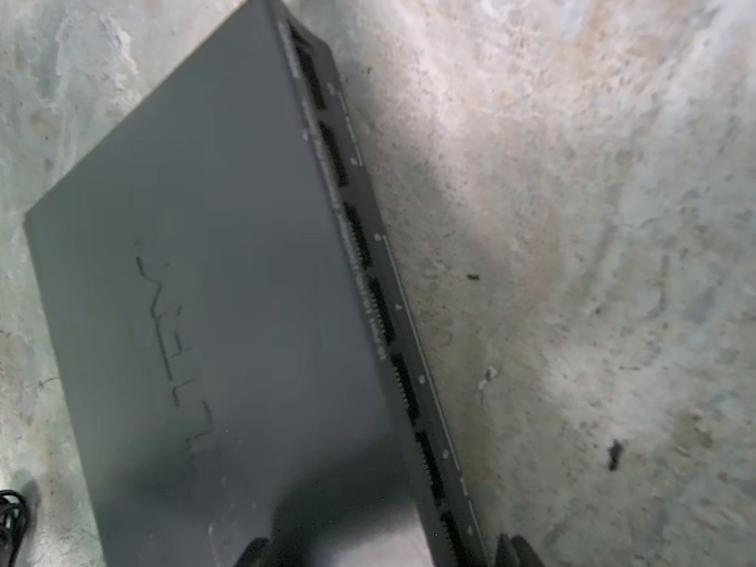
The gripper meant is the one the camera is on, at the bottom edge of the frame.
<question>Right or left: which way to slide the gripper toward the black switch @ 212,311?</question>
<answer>Left, no doubt.</answer>
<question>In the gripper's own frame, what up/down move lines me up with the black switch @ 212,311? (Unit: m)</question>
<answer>Move the gripper 0.039 metres up.</answer>
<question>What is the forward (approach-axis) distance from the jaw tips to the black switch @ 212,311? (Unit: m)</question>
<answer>0.025 metres or so.</answer>
